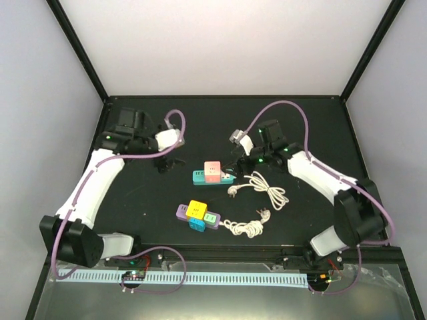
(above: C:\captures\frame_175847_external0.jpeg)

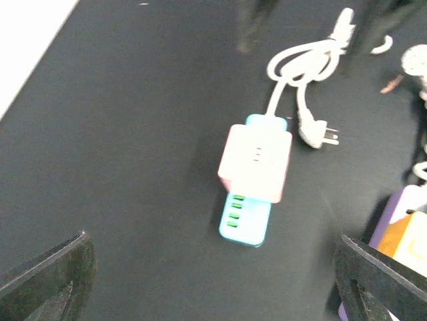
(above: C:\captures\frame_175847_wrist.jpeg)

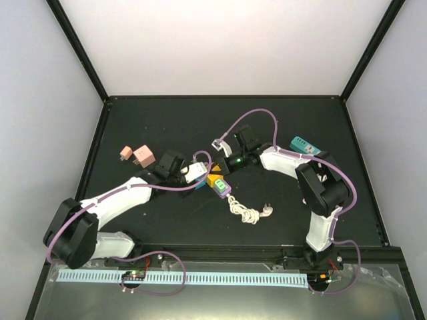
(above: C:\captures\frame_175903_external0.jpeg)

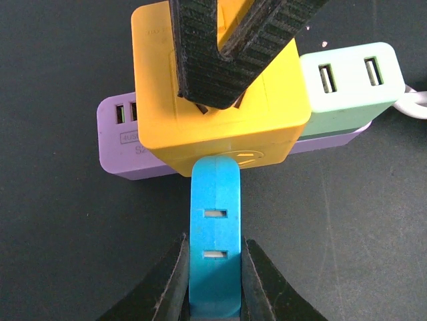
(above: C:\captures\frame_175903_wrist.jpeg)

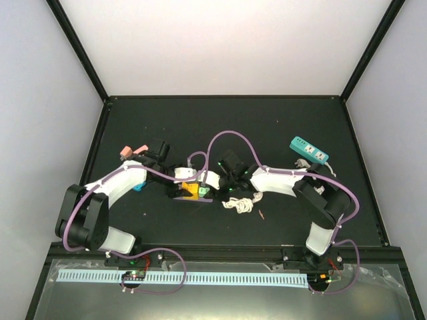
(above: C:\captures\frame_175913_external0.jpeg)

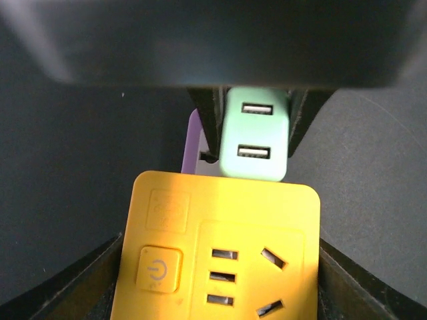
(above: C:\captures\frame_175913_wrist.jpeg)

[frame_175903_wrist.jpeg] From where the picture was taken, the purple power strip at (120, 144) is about 152 millimeters away.
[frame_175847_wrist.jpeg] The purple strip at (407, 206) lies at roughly 269 millimeters from the camera.
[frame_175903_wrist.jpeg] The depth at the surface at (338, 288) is 154 millimeters.
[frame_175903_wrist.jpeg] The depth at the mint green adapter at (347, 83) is 101 millimeters.
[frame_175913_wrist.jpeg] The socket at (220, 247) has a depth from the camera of 76 millimeters.
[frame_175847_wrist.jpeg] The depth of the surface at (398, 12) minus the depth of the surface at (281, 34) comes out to -254 millimeters.
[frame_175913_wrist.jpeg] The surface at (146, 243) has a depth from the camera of 78 millimeters.
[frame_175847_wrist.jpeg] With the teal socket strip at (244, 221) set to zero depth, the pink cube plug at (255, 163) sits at -41 millimeters.
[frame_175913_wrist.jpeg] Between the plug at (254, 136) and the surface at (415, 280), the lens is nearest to the plug at (254, 136).
